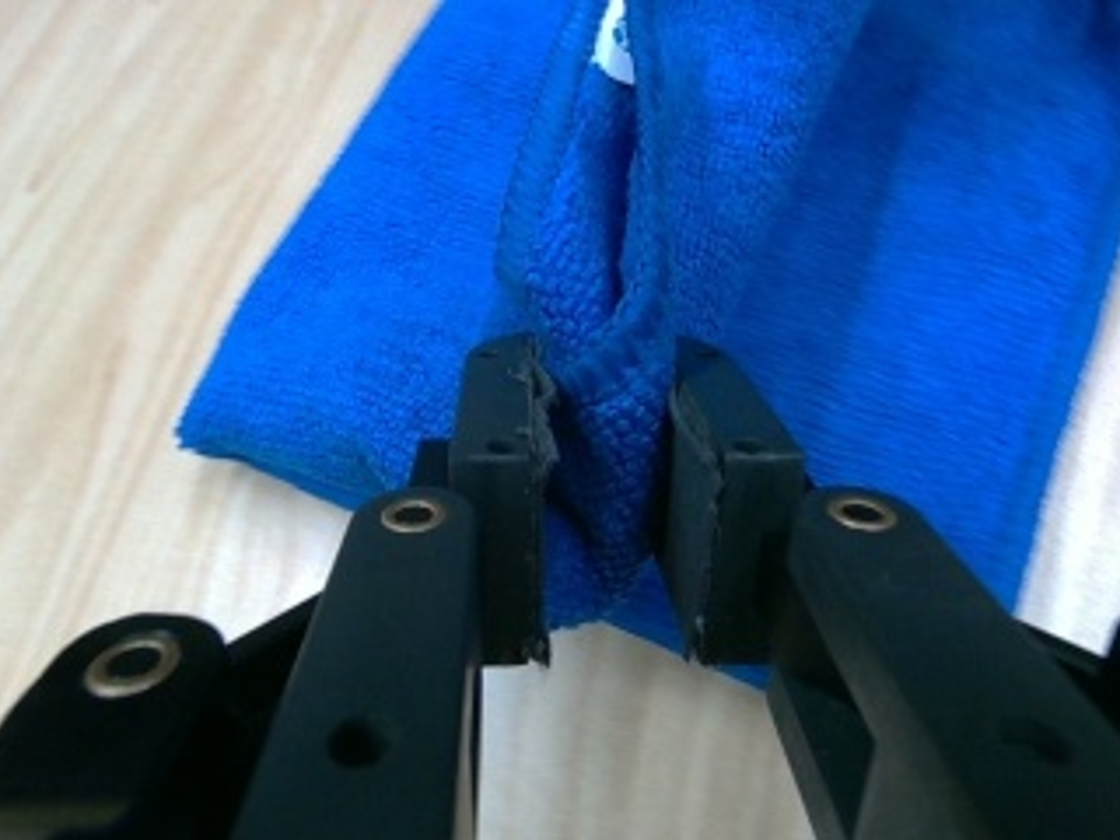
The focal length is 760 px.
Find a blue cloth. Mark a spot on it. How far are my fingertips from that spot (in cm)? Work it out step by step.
Where the fingertips would meet: pixel (608, 463), depth ≈ 11.2 cm
Blue cloth: pixel (831, 201), depth ≈ 15.5 cm
Forward = object depth − fingertip depth = 15.5 − 11.2 = 4.3 cm
Right of the fingertips ≈ 5.0 cm
Down from the fingertips ≈ -5.1 cm
Straight-line distance = √(forward² + right² + down²) = √(4.3² + 5.0² + (-5.1)²) = 8.3 cm
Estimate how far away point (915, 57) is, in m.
0.16
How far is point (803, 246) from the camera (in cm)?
15.2
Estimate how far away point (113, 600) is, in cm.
16.2
